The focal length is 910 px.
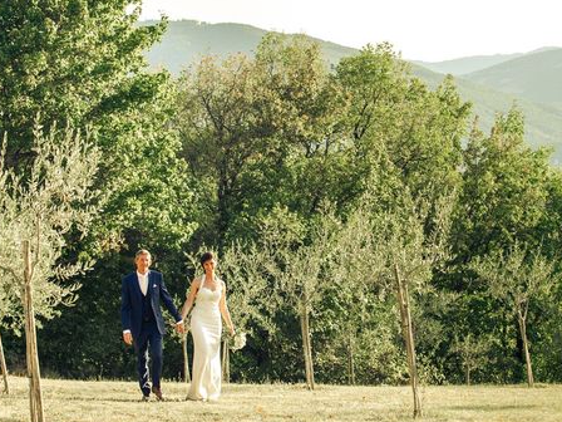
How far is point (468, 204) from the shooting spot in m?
52.7

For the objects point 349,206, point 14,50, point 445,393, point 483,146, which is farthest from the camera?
point 483,146

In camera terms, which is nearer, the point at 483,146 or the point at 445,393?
the point at 445,393

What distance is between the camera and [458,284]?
178ft

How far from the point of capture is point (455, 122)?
54.5 meters

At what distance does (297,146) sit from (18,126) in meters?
16.4

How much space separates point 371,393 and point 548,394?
7.62 metres

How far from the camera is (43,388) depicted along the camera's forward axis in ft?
73.8

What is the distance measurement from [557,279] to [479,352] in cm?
788

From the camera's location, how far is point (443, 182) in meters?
49.5

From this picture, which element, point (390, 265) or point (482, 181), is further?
point (482, 181)

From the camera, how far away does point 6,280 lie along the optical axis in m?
22.4

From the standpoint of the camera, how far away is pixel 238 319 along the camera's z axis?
120 feet

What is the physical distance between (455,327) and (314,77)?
1681 cm

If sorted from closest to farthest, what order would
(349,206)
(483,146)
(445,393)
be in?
1. (445,393)
2. (349,206)
3. (483,146)

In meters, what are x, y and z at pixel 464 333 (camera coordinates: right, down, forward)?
(10.82, 7.21, 53.46)

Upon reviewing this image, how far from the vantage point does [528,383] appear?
3800 cm

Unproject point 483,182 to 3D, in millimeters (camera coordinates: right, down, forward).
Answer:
(11577, -1615, 51844)

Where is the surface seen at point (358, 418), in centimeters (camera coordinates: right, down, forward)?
(150, 405, 1779)

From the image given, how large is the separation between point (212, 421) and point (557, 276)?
42.9 meters

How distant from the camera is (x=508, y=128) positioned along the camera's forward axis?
182 feet

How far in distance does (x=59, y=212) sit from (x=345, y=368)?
3238 cm

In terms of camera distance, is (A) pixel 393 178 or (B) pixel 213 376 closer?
(B) pixel 213 376
